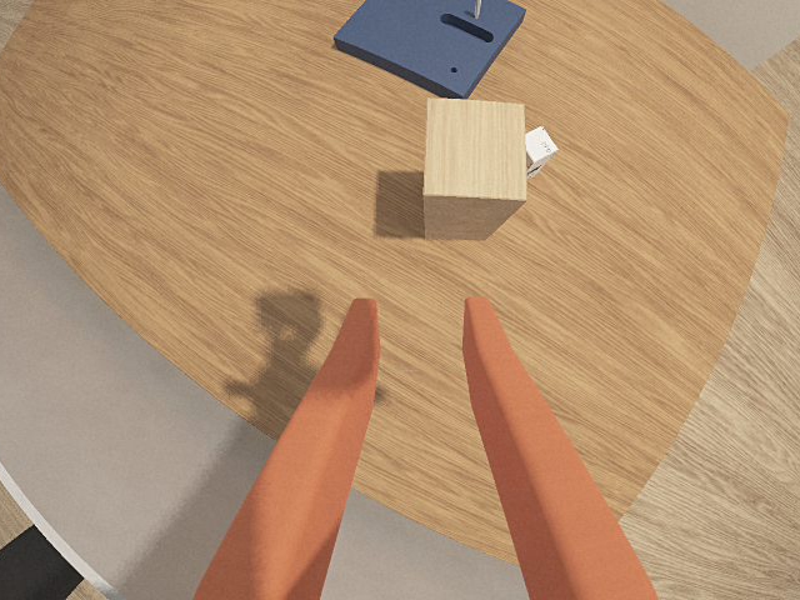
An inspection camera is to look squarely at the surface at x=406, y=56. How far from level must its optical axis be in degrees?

90 degrees

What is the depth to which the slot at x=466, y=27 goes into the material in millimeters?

20 millimetres

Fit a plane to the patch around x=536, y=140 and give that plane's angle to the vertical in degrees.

90 degrees

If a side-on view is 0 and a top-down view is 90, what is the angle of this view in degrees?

86 degrees

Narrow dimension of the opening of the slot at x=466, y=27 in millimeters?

17 millimetres

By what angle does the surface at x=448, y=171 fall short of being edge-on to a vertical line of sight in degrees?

90 degrees

